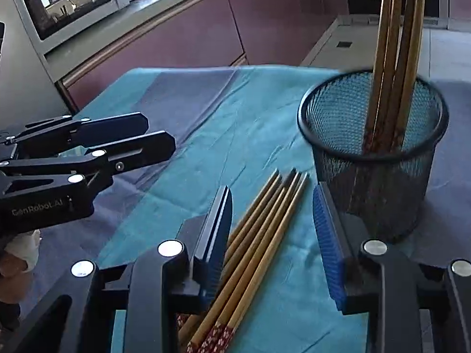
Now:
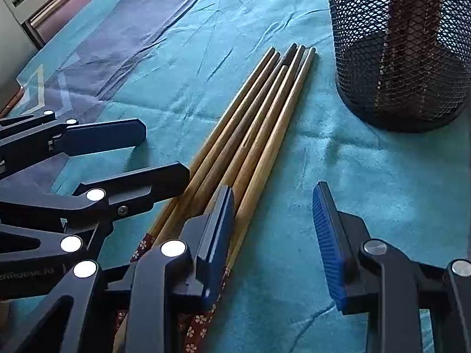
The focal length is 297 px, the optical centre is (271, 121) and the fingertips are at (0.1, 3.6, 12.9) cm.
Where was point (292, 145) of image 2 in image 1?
[283, 251]
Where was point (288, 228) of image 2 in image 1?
[276, 308]
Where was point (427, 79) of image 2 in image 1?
[384, 209]
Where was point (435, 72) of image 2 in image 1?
[389, 204]
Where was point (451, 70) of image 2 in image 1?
[403, 203]
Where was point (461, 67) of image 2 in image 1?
[411, 201]
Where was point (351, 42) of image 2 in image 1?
[331, 177]
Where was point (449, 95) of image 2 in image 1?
[400, 221]
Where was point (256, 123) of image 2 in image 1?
[260, 232]
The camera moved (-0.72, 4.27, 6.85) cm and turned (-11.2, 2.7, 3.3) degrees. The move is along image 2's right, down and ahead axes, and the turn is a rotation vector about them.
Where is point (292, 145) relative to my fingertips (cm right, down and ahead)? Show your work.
Match in image 1: (283, 251)
Lens distortion: too large to triangulate
Depth by eye ~ 15.0 cm
Right of the camera = (x - centre x) * depth / focal length = (292 - 271) * 15.0 / 297 = 1.1 cm
Down from the camera = (y - centre y) * depth / focal length = (145 - 121) * 15.0 / 297 = 1.2 cm
Offset = (right, down, depth) - fingertips = (1.1, 1.2, 15.0) - (0.1, 3.6, 12.9) = (1.0, -2.4, 2.1) cm
Between the fingers? no
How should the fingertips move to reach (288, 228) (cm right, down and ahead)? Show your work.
Match in image 1: (276, 308)
Lens distortion: too large to triangulate
Depth by eye ~ 12.2 cm
Right of the camera ~ 0.7 cm
Down from the camera ~ 4.6 cm
Offset = (right, down, depth) - fingertips = (0.7, 4.6, 12.2) - (0.1, 3.6, 12.9) = (0.6, 1.0, -0.7) cm
Between the fingers? yes
